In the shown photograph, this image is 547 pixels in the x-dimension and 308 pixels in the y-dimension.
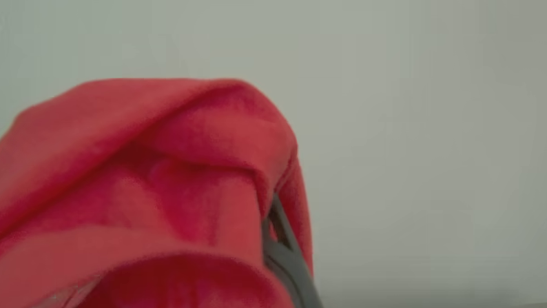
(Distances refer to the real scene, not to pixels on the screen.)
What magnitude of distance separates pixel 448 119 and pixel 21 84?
1.689 ft

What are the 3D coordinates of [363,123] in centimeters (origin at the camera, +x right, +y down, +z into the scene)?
(11.8, -4.0, 46.5)

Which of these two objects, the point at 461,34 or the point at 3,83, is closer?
the point at 3,83

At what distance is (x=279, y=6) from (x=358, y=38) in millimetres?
102

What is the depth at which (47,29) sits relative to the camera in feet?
1.040

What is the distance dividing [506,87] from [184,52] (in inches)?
16.75

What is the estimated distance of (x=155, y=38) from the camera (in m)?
0.363

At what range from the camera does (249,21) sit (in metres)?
0.384

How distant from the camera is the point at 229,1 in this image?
1.221 ft

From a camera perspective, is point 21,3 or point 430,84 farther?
point 430,84

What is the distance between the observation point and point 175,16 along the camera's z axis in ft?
1.194

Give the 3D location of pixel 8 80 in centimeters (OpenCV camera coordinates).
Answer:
(-26.6, -7.4, 32.3)

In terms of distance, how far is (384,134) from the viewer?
0.475 meters

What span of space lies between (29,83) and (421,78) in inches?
17.75

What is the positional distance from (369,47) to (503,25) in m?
0.177

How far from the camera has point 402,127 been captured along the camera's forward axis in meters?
0.473

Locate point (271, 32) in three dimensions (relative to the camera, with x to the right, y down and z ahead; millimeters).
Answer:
(-4, -138, 394)

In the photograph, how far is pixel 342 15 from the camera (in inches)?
15.80

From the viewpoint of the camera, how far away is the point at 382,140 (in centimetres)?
48.0

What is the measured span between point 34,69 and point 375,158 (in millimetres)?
427
